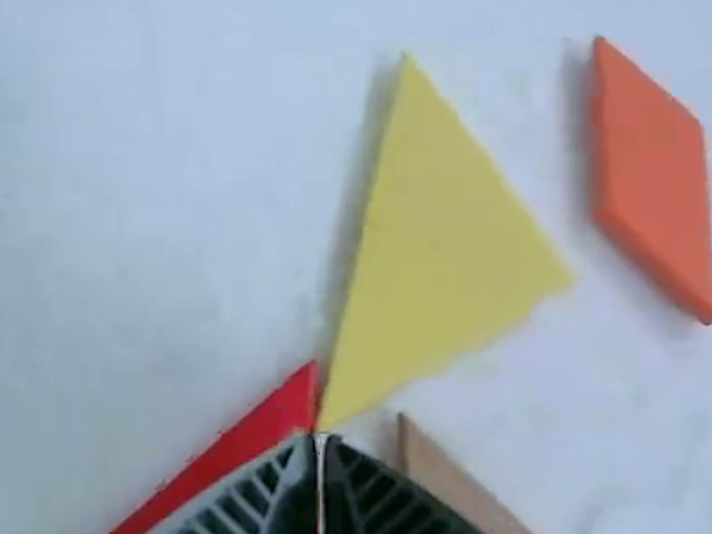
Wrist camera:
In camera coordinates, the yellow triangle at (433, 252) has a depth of 16.9 cm.
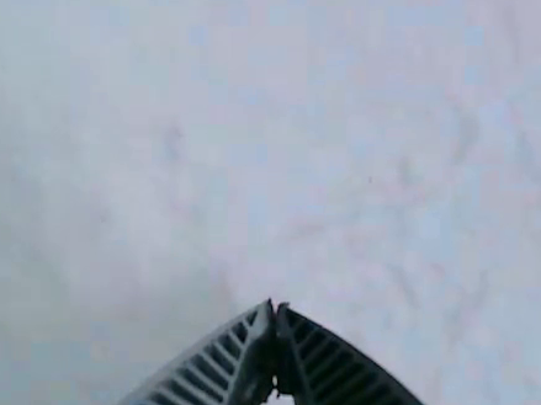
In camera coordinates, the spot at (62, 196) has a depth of 17.5 cm.
